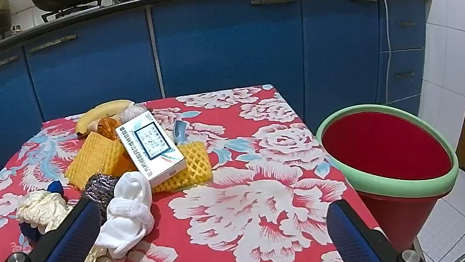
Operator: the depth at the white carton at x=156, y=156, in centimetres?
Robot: Looks like 29.1 cm.
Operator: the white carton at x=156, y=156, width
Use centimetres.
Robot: The white carton at x=156, y=156: about 4.9 cm.
